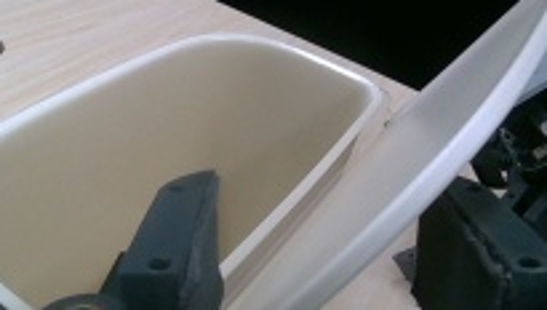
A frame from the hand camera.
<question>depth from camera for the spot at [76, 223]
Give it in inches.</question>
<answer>7.6 inches</answer>
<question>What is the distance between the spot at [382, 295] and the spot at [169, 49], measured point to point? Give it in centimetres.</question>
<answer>19.7 centimetres</answer>
